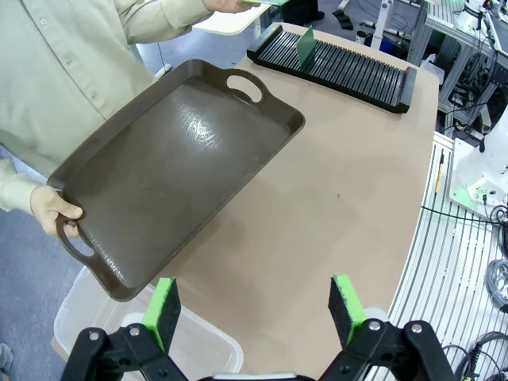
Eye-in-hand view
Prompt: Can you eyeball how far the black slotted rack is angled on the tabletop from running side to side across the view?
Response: roughly 27 degrees

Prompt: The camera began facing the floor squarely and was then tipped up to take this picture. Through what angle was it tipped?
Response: roughly 27 degrees

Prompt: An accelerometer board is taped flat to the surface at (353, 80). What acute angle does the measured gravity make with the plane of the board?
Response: roughly 89 degrees

